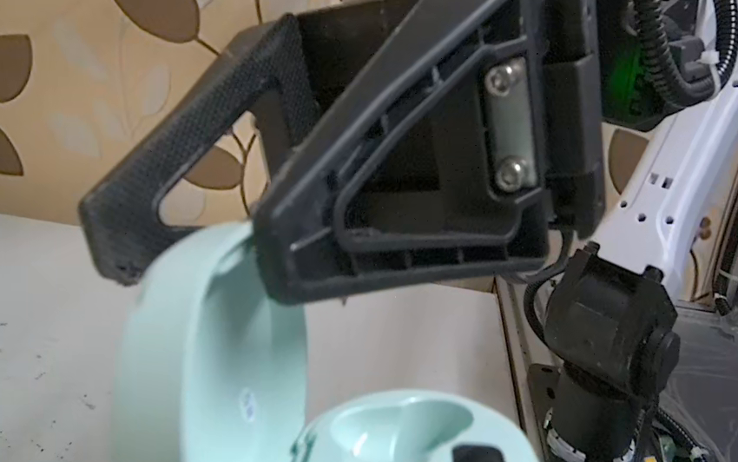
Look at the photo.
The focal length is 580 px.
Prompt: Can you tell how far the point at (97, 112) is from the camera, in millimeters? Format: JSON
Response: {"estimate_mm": 767}

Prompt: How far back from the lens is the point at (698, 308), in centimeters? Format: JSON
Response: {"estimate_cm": 72.6}

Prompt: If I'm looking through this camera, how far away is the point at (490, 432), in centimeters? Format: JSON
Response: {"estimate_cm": 9.1}

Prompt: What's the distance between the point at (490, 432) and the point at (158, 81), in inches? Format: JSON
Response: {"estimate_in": 29.1}

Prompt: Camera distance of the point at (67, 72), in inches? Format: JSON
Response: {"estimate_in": 29.7}

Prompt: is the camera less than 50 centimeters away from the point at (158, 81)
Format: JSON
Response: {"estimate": false}

